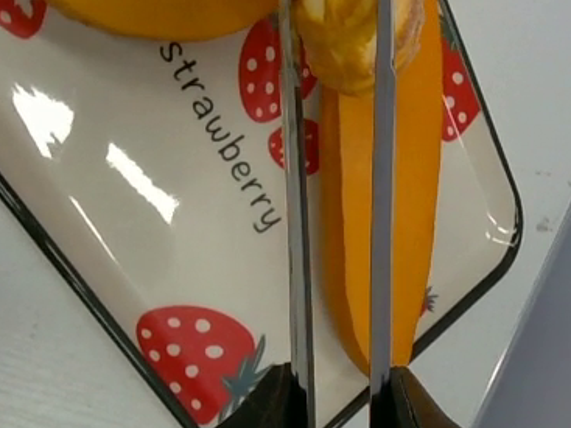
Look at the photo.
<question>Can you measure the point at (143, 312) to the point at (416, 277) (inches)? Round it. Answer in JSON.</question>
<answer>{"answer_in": 6}</answer>
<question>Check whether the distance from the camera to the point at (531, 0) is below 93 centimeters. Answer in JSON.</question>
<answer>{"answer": true}</answer>
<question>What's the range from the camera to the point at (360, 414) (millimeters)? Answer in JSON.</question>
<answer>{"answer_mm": 384}</answer>
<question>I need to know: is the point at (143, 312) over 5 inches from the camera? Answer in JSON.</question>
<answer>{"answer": true}</answer>
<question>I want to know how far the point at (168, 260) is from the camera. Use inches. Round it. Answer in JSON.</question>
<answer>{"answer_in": 13}</answer>
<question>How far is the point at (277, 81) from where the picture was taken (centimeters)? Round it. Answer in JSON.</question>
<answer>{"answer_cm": 34}</answer>
